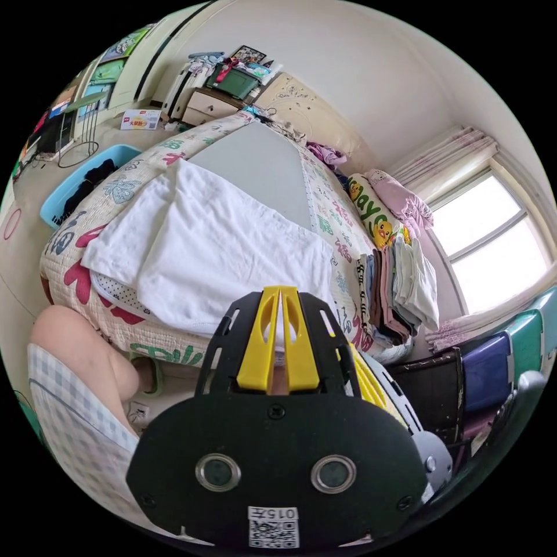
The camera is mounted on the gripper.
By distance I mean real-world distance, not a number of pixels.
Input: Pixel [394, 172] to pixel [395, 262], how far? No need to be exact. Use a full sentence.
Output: distance from pixel [394, 172] to pixel [395, 262] is roughly 202 cm
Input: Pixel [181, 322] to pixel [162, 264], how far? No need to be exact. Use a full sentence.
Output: distance from pixel [181, 322] to pixel [162, 264] is roughly 8 cm
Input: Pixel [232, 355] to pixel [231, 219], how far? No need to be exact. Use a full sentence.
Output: distance from pixel [232, 355] to pixel [231, 219] is roughly 29 cm
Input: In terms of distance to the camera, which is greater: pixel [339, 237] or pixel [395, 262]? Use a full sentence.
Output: Between pixel [339, 237] and pixel [395, 262], the one lying at greater depth is pixel [339, 237].
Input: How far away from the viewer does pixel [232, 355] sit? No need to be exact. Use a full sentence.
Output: The z-distance from the camera to pixel [232, 355] is 7 cm.
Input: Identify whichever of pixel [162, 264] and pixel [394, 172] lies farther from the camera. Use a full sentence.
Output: Of pixel [162, 264] and pixel [394, 172], the more distant from the viewpoint is pixel [394, 172].
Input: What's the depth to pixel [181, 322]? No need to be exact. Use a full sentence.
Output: The camera's distance to pixel [181, 322] comes out to 20 cm.
